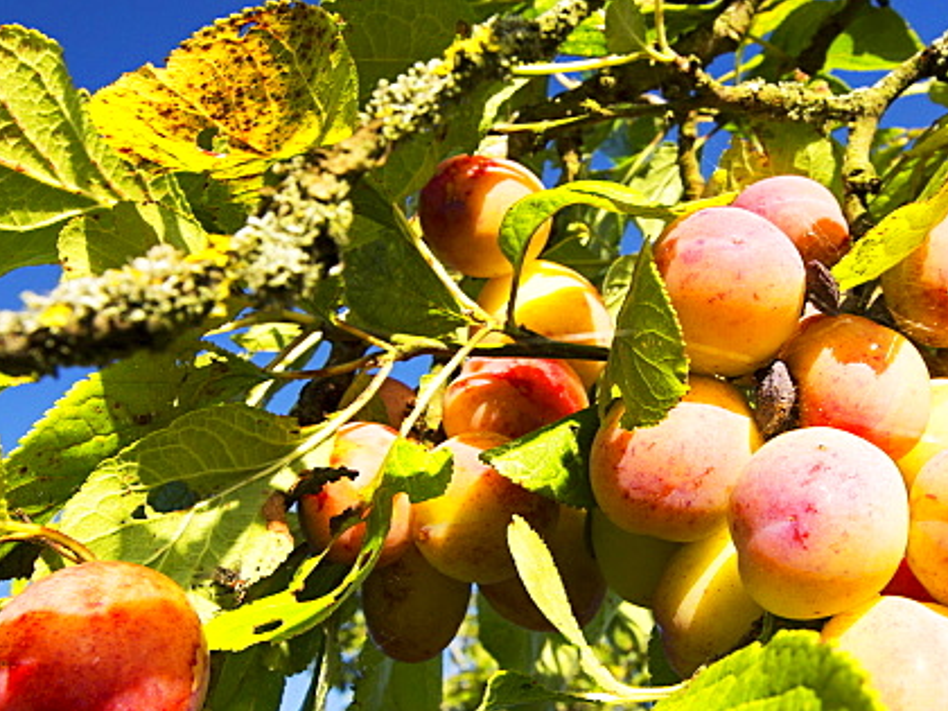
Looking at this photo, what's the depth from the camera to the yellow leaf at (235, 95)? 23.2 centimetres
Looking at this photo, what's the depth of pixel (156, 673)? 22.4 centimetres
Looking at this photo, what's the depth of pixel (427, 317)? 27.7 centimetres
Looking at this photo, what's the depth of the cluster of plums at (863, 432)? 25.2 centimetres
